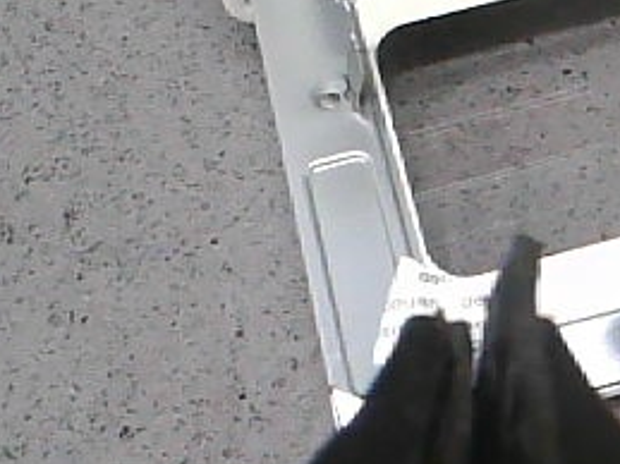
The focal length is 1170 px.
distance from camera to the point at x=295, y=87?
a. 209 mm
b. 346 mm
b.
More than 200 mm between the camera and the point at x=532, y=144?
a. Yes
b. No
a.
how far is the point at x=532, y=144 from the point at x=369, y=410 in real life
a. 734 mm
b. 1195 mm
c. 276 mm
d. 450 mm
c.
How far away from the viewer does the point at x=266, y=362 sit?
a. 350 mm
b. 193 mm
a.
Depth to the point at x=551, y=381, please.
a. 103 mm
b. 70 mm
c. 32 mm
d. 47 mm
a.
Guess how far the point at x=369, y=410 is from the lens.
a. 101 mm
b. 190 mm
a.
